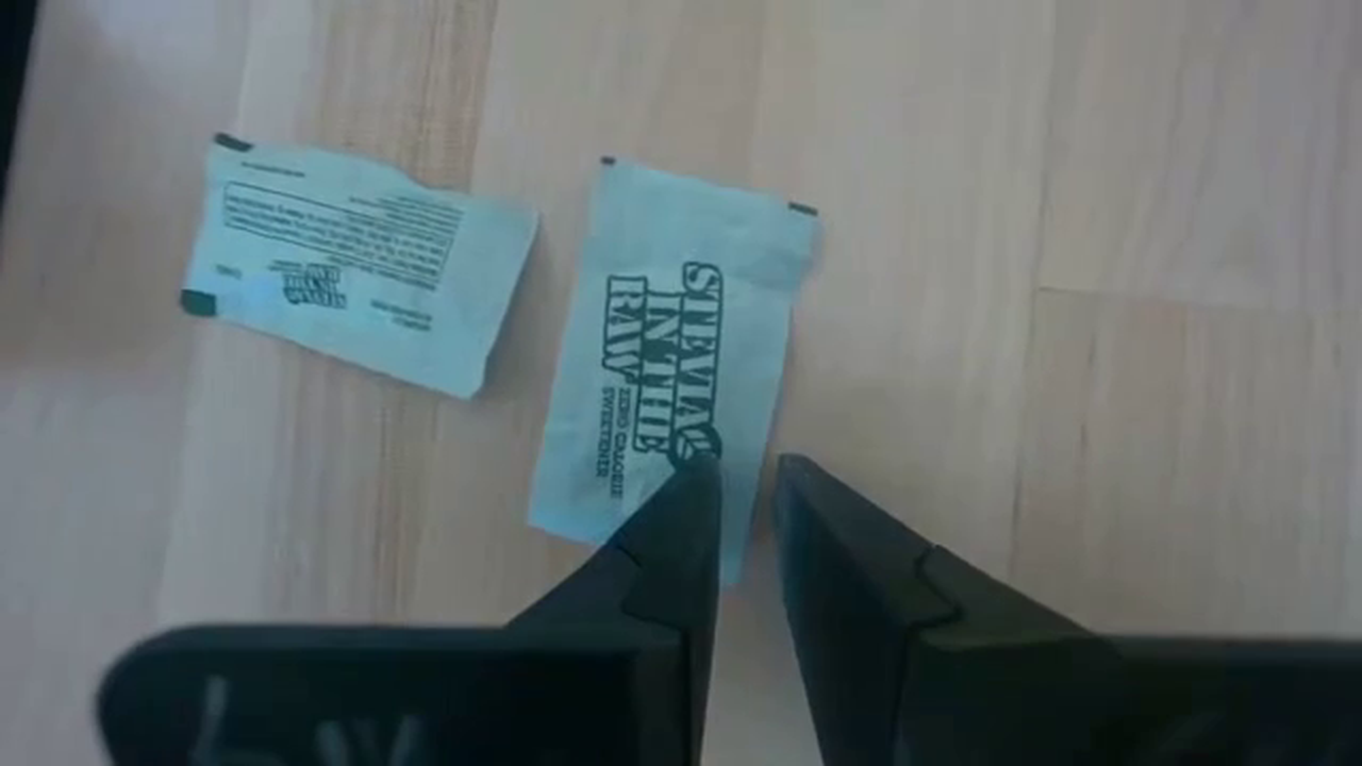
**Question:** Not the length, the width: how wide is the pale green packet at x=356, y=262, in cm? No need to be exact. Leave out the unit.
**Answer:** 3

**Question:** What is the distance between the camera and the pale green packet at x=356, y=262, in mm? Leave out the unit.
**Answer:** 112

